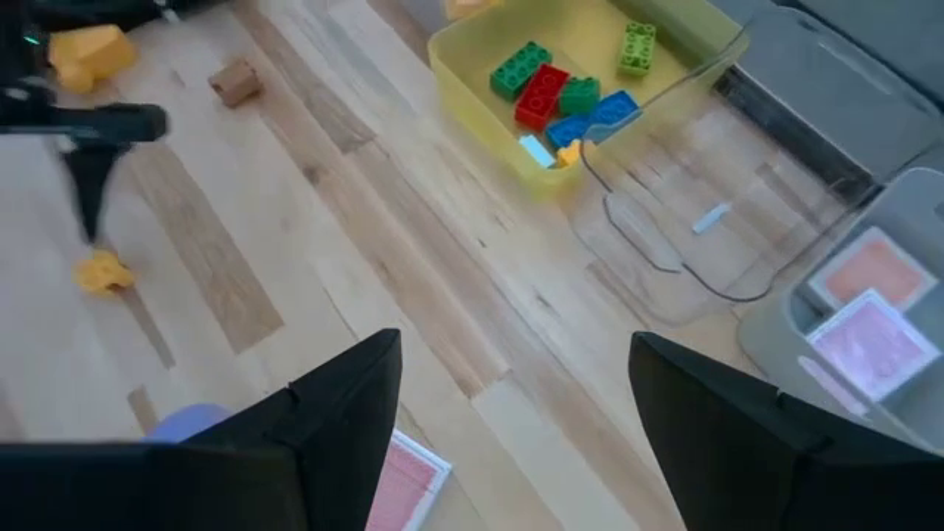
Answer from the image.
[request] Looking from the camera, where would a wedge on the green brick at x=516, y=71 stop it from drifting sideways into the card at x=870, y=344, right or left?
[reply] right
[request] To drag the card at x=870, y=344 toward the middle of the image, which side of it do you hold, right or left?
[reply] left
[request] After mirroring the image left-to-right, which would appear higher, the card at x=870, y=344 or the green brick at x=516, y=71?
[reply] the green brick
